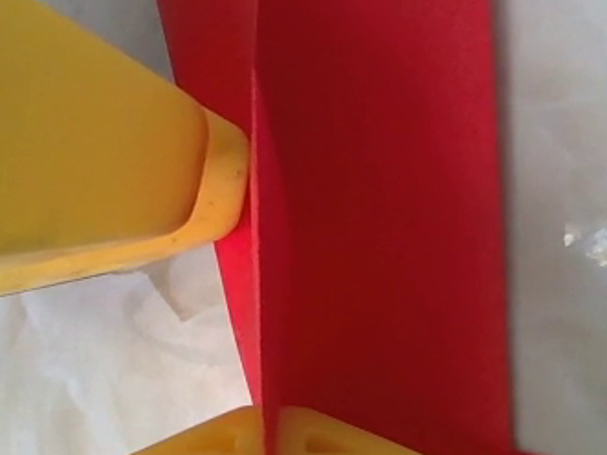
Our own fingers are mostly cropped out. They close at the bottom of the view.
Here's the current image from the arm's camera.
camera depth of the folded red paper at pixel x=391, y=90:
4.0 inches.
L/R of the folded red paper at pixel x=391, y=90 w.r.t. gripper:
Right.
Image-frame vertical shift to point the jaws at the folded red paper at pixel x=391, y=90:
Up.
